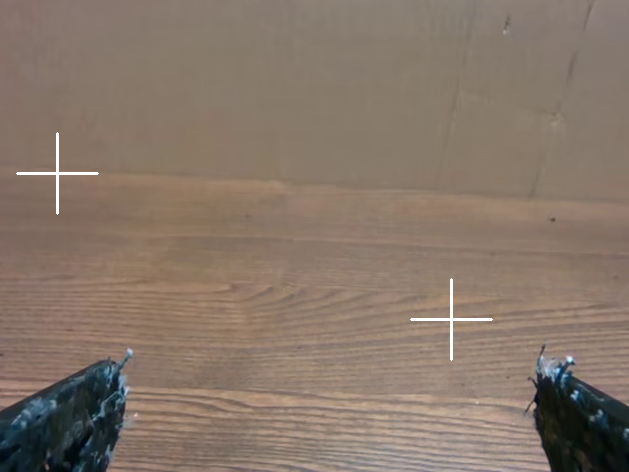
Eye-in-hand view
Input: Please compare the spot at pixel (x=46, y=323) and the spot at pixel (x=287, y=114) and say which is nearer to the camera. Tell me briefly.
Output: The spot at pixel (x=46, y=323) is nearer.
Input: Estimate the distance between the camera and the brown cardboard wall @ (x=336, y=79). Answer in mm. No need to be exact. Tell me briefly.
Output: The camera is 556 millimeters from the brown cardboard wall @ (x=336, y=79).
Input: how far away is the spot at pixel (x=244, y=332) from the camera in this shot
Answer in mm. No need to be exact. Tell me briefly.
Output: It's about 351 millimeters away.
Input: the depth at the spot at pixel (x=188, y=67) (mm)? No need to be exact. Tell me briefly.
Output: Roughly 559 millimeters.
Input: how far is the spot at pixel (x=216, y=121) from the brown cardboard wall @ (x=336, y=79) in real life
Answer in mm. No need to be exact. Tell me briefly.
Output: Just about 172 millimeters.
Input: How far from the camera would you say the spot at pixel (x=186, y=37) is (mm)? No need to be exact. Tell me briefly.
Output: 542 millimeters, roughly.
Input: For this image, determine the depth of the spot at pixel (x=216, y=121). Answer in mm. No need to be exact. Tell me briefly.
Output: 589 millimeters from the camera.
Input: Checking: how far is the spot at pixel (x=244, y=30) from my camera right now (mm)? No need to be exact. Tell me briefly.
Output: Somewhere near 534 millimeters.
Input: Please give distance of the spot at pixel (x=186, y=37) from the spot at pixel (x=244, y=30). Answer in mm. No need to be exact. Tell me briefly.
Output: 74 millimeters or so.
